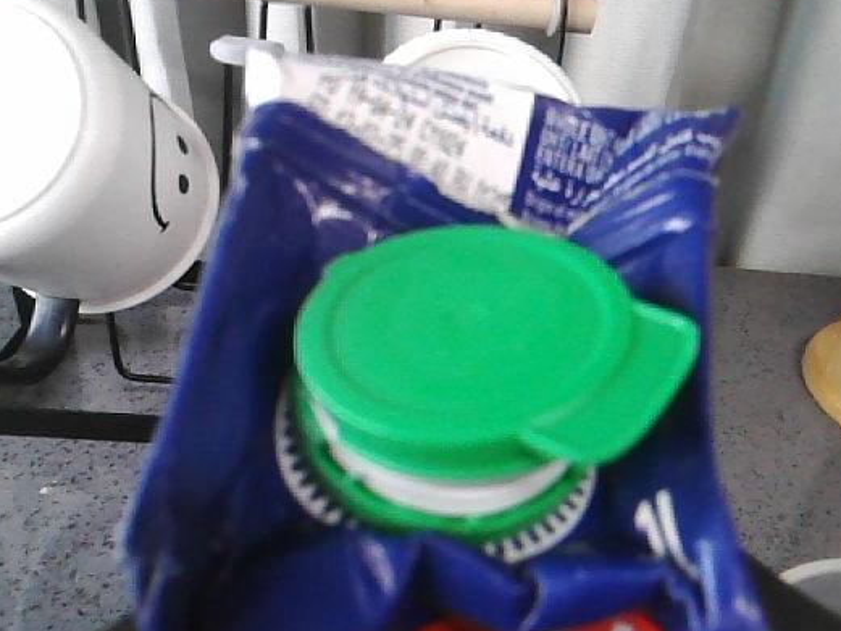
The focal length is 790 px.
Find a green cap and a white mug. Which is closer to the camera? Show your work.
Green cap: at (468, 354), depth ≈ 6.6 cm
White mug: at (92, 179), depth ≈ 23.5 cm
Depths: 6.6 < 23.5
Answer: green cap
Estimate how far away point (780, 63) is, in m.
0.438
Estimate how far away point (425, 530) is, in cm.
6.4
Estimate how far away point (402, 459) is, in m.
0.062
